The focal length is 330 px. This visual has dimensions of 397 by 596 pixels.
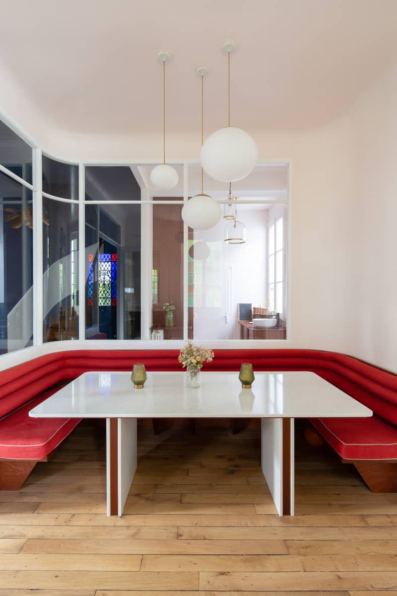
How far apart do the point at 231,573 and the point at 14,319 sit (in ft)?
8.68

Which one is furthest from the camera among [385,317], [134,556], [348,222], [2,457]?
[348,222]

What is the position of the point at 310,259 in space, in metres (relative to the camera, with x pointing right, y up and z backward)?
(1.29, 0.44, -3.79)

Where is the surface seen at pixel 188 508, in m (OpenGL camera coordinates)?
(-0.07, -1.41, -2.21)

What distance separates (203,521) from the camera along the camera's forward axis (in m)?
2.09

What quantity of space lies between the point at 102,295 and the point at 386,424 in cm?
311

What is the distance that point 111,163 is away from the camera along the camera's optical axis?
3873 mm

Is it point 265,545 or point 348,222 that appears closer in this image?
point 265,545

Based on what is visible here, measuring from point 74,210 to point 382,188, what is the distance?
323 cm

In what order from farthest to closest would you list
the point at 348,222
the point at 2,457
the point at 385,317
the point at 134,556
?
the point at 348,222
the point at 385,317
the point at 2,457
the point at 134,556

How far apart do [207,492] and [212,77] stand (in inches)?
130

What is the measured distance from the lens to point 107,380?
2.66 m

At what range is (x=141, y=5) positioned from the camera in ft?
6.86

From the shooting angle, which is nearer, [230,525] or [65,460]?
[230,525]

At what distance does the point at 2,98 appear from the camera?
2803 mm

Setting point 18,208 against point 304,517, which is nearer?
point 304,517

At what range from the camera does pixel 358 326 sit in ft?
11.0

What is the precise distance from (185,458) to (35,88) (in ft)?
11.7

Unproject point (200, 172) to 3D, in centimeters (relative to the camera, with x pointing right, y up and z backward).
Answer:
(3, 149, -391)

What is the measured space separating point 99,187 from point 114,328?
168 centimetres

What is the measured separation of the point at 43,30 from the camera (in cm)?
231

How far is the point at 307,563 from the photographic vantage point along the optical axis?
176cm

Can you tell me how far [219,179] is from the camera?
1.88 meters
